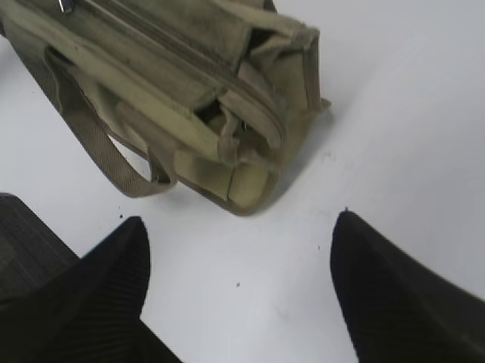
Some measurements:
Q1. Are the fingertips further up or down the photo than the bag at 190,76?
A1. down

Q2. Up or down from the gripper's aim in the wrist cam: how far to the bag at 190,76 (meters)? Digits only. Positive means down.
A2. -0.024

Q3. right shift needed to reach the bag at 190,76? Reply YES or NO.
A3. NO

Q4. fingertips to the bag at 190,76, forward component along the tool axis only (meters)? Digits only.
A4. 0.166

